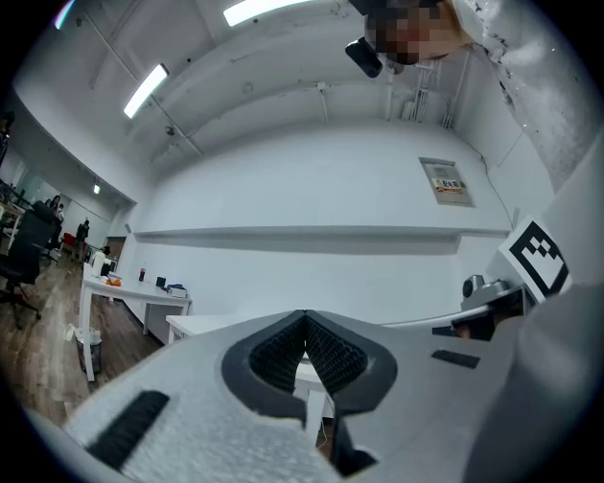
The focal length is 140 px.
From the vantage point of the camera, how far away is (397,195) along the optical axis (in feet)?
3.211

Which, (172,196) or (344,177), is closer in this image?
(344,177)

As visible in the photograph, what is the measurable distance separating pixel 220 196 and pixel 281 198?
2.614 feet

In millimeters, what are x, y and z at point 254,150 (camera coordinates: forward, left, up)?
(1693, 635, 1208)

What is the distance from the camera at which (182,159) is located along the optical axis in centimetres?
232.7

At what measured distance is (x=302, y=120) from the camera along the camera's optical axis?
1.700m

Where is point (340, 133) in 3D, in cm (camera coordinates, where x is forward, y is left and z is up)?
(143.7, -45.5, 127.3)

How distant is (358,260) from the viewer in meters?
1.035

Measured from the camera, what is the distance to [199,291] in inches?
49.87

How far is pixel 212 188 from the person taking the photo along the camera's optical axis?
159.1 centimetres

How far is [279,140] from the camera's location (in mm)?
1649

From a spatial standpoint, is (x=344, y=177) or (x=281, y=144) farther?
(x=281, y=144)

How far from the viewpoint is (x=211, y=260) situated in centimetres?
136.9

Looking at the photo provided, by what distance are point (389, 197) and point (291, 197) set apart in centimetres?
79.1

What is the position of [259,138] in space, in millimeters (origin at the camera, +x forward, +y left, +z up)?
(1823, 633, 1522)

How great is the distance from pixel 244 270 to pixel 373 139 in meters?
1.888

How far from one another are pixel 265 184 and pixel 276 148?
24.92 inches

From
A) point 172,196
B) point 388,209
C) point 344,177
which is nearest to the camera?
point 388,209

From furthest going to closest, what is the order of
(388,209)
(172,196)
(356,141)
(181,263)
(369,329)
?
1. (172,196)
2. (181,263)
3. (356,141)
4. (388,209)
5. (369,329)

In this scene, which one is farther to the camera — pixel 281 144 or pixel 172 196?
pixel 172 196

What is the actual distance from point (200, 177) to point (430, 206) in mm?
2773

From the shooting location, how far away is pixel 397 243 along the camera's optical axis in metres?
0.999

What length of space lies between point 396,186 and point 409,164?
0.365 meters
